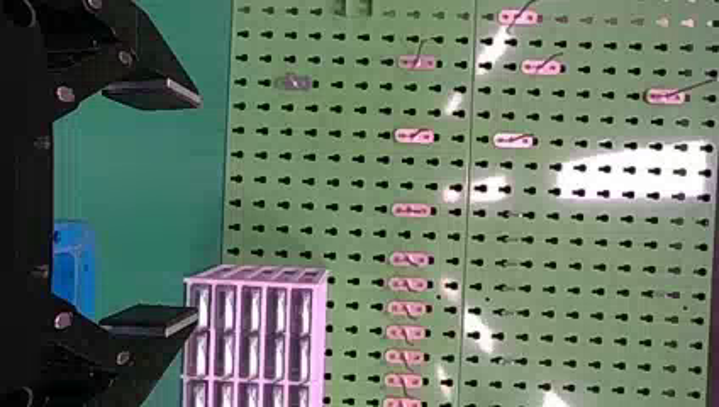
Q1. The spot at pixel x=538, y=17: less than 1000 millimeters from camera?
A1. yep

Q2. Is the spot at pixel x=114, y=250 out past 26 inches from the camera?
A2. nope

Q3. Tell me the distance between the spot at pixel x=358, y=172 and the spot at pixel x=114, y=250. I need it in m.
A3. about 0.44 meters

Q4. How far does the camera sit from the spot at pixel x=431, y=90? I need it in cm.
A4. about 76 centimeters

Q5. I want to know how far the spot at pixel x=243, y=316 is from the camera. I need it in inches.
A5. about 23 inches

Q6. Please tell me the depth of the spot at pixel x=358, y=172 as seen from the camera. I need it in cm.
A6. about 74 centimeters

